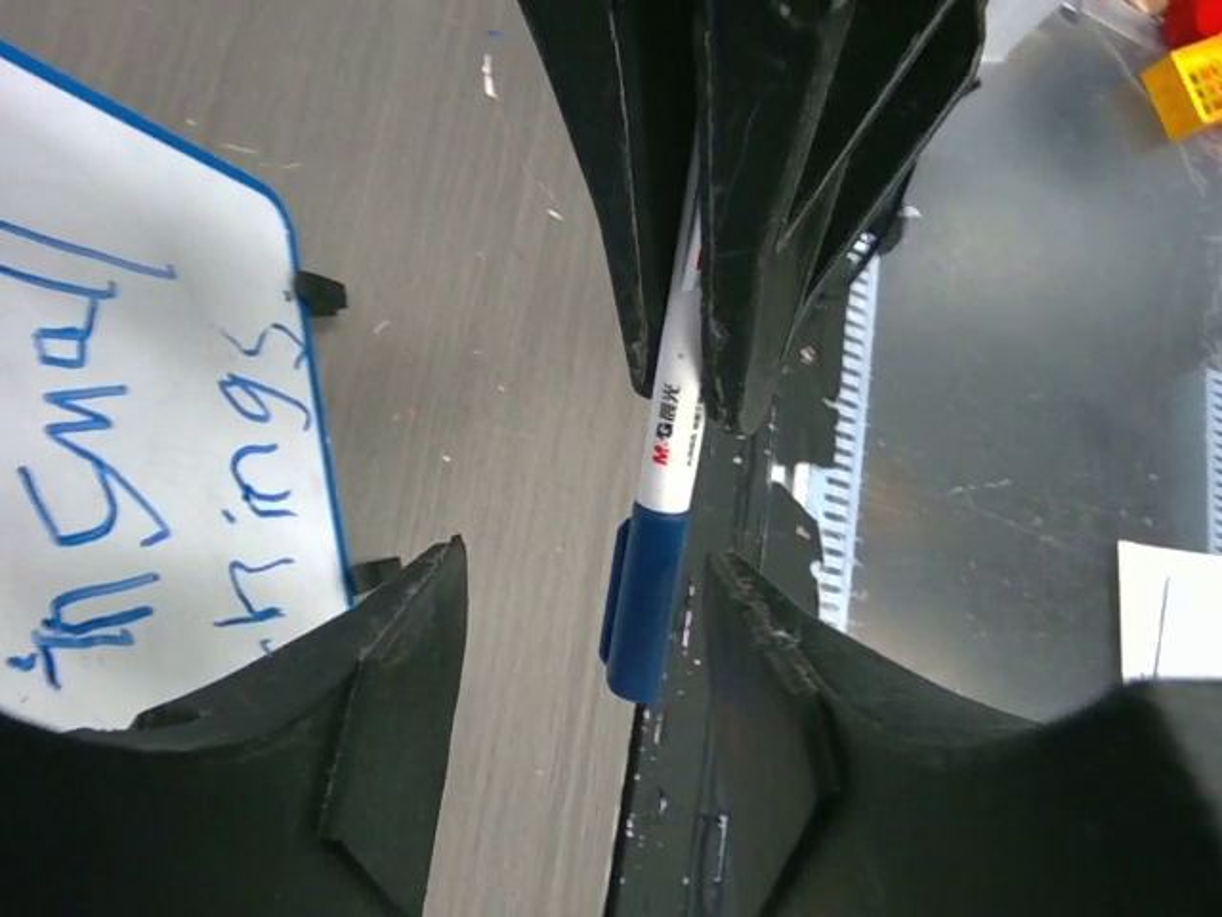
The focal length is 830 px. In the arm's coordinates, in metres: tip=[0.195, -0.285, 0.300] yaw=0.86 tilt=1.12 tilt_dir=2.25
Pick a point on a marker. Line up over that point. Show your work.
Marker: at (648, 549)
Where the gripper would land: (393, 615)
Gap right in the image: about 0.013 m
Gap up in the image: about 0.003 m
Image right, in the arm's axes = (cos(yaw), sin(yaw)) = (cos(0.86), sin(0.86)) = (0.652, 0.758)
Image up, in the arm's axes = (-sin(yaw), cos(yaw)) = (-0.758, 0.652)
Move = gap right * image right + gap up * image up = 0.013 * (0.652, 0.758) + 0.003 * (-0.758, 0.652) = (0.006, 0.012) m
New position = tip + move = (0.195, -0.285) + (0.006, 0.012) = (0.201, -0.273) m
Length of the move = sqrt(0.006^2 + 0.012^2) = 0.013 m
Lined up before the move (within 0.02 m)? 0.013 < 0.02, so yes
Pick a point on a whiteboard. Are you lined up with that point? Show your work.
Whiteboard: at (63, 419)
Where the gripper would land: (393, 615)
Gap right in the image: about -0.119 m
Gap up in the image: about 0.054 m
Image right, in the arm's axes = (cos(yaw), sin(yaw)) = (cos(0.86), sin(0.86)) = (0.652, 0.758)
Image up, in the arm's axes = (-sin(yaw), cos(yaw)) = (-0.758, 0.652)
Move = gap right * image right + gap up * image up = -0.119 * (0.652, 0.758) + 0.054 * (-0.758, 0.652) = (-0.119, -0.055) m
New position = tip + move = (0.195, -0.285) + (-0.119, -0.055) = (0.076, -0.340) m
Length of the move = sqrt((-0.119)^2 + (-0.055)^2) = 0.131 m
Lined up (within 0.02 m)? 0.131 >= 0.02, so no
